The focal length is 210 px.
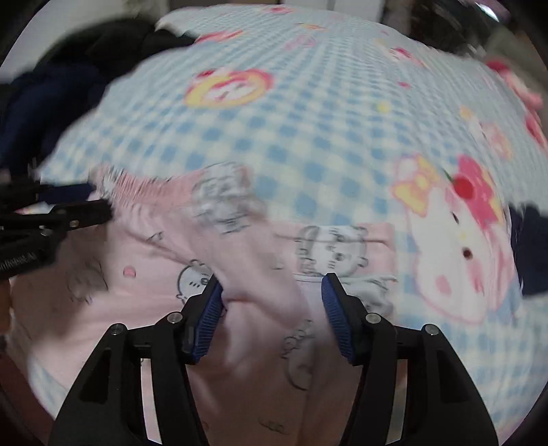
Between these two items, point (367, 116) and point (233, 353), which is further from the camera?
point (367, 116)

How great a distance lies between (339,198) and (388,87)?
0.854 feet

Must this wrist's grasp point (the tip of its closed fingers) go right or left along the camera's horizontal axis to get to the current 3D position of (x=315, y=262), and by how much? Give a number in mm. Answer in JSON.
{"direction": "right", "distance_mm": 23}

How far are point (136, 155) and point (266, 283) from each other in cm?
15.8

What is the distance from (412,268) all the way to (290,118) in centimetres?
15.9

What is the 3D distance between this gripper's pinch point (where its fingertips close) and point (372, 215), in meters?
0.080

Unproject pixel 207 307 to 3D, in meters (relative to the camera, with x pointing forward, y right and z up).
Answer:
(0.082, -0.027, -0.035)

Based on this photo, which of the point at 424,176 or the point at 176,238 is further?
the point at 424,176

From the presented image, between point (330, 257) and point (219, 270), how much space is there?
0.203ft

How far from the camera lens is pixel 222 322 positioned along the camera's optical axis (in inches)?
3.74

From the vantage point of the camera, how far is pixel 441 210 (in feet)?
0.453

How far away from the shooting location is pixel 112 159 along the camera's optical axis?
0.498 feet

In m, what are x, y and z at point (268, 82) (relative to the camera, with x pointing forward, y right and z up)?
(0.216, -0.004, 0.173)

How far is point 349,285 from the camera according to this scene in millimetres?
109

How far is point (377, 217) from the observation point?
0.133 meters

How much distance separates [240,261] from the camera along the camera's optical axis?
0.100 metres

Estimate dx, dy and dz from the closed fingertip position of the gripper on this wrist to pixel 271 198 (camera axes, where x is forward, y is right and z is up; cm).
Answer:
(0.4, -0.1, 5.3)

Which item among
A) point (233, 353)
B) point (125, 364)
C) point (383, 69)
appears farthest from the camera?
point (383, 69)

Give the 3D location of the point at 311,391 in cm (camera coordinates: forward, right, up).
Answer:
(8.2, 2.0, -8.5)

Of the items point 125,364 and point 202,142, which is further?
point 202,142

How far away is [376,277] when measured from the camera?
0.112m

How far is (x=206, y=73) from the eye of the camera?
23.7 centimetres

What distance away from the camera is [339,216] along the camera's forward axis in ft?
0.428

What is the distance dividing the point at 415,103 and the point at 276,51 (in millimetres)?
258

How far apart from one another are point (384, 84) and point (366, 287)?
0.317m

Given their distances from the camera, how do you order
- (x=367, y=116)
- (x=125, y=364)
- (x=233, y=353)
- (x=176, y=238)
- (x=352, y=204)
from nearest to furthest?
(x=125, y=364)
(x=233, y=353)
(x=176, y=238)
(x=352, y=204)
(x=367, y=116)

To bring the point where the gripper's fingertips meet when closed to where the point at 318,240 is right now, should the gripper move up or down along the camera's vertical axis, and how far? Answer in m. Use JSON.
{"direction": "up", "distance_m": 0.027}
